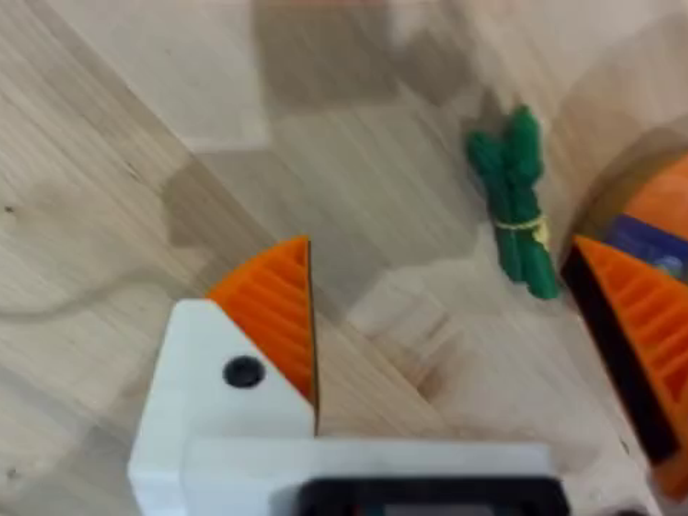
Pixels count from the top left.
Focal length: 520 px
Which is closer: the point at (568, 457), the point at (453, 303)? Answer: The point at (453, 303).
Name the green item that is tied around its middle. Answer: A bundle of green stalks
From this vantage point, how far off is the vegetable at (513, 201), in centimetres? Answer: 23.3cm.
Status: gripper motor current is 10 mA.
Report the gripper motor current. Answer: The gripper motor current is 10 mA.
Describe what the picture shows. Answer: A gripper with orange fingers is above a light wooden surface, with a small tied green bundle between the fingers and a partly hidden round object at the right edge.
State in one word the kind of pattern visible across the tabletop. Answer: Woodgrain
